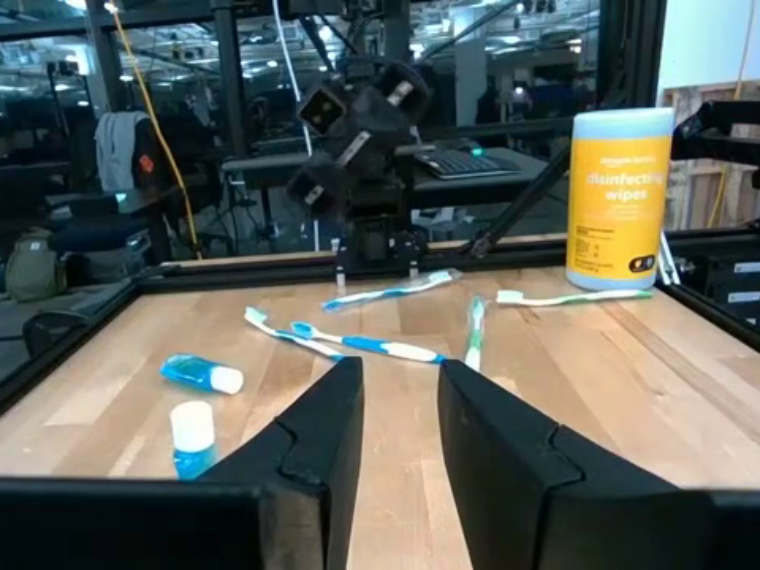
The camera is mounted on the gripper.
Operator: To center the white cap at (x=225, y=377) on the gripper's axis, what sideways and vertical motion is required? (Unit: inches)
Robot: left: 5.1 in and down: 7.3 in
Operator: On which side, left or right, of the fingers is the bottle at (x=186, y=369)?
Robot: left
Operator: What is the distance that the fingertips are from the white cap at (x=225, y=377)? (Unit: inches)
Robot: about 15.5 in
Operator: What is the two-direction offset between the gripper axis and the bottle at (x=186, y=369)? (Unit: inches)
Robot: left: 6.8 in and down: 7.5 in
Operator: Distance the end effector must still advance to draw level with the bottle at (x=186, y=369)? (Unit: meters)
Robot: about 0.348 m
